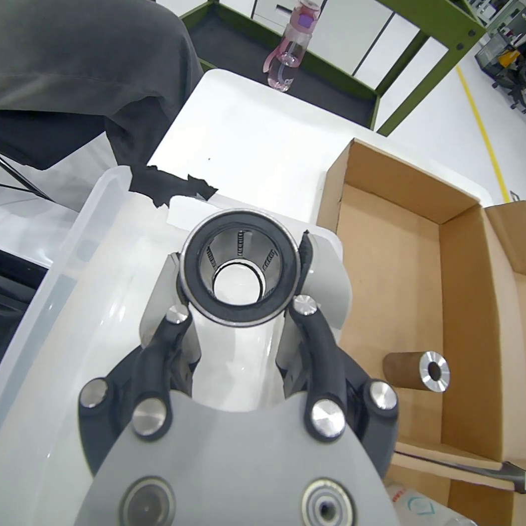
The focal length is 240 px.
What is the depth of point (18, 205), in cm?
47.6
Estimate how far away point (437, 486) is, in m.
0.23
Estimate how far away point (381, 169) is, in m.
0.33
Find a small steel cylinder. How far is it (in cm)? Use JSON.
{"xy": [427, 371], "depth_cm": 22.4}
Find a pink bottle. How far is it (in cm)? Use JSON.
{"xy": [289, 54], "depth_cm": 63.8}
